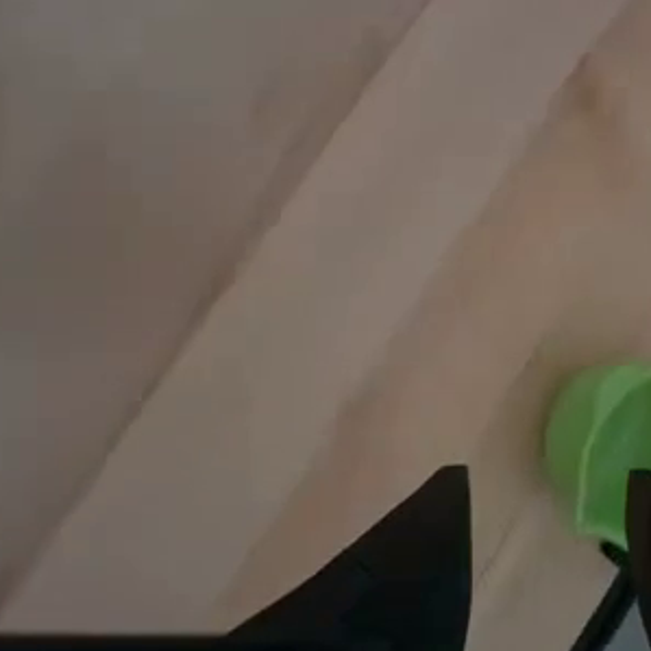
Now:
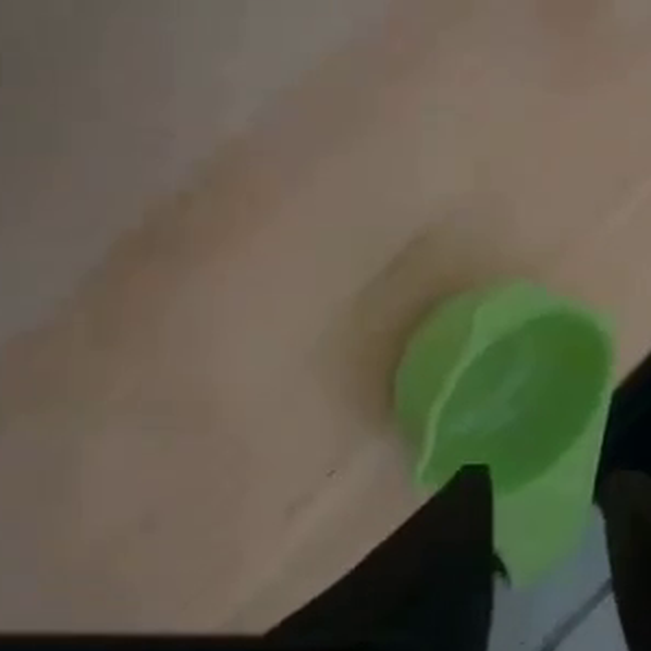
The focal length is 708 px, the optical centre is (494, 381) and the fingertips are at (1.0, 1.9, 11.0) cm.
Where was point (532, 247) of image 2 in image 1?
[627, 322]
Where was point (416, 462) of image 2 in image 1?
[575, 514]
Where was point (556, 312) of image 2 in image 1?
out of view
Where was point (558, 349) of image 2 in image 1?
out of view
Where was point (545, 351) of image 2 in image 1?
out of view
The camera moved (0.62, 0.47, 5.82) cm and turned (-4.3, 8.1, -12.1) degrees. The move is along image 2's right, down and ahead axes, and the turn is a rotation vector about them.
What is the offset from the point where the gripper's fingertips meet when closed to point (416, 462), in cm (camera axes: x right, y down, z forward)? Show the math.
Same point in image 1: (575, 514)
Lens distortion: small
Without the rotation = (575, 514) rotated by (4.3, -8.1, 12.1) degrees = (451, 463)
Disparity in x = 451 - 416 = 35 px
Pixels from centre = 451 - 494 = -43 px
Depth = (focal length * move right - pixels from centre * move ahead) / disparity = (708 * 0.62 - (-43) * 5.82) / 35 = (438.96 - (-250.26)) / 35 = 689.22 / 35 = 19.7 cm
Right of the camera = (x - centre x) * depth / focal length = (416 - 494) * 19.7 / 708 = -2.2 cm
Down from the camera = (y - centre y) * depth / focal length = (462 - 381) * 19.7 / 708 = 2.3 cm
Offset = (right, down, depth) - fingertips = (-2.2, 2.3, 19.7) - (1.0, 1.9, 11.0) = (-3.2, 0.4, 8.7) cm
Between the fingers? no
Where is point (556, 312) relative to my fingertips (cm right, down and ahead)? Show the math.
Same point in image 1: out of view, so can't triangulate
Estimated depth ~ 19.5 cm
Right of the camera = (x - centre x) * depth / focal length = (556 - 494) * 19.5 / 708 = 1.7 cm
Down from the camera = (y - centre y) * depth / focal length = (312 - 381) * 19.5 / 708 = -1.9 cm
Offset = (right, down, depth) - fingertips = (1.7, -1.9, 19.5) - (1.0, 1.9, 11.0) = (0.7, -3.8, 8.5) cm
Between the fingers? no
